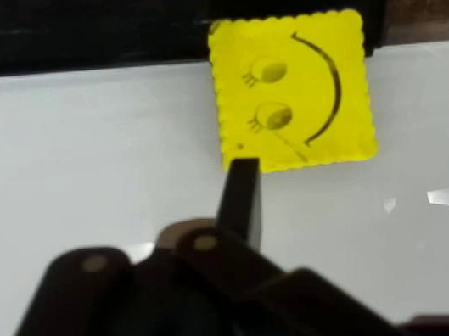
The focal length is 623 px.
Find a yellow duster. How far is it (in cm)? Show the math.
Pixel: (296, 94)
Endpoints: (283, 16), (301, 168)
Size in pixels = sqrt((301 - 283)^2 + (168 - 16)^2) = 153 px
Physical size ≈ 5.0 cm
Distance from the camera = focal length * physical size / size in pixels = 623 * 5.0 / 153 = 20.4 cm
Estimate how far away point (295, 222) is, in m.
0.22
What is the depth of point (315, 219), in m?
0.22
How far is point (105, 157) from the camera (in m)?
0.22
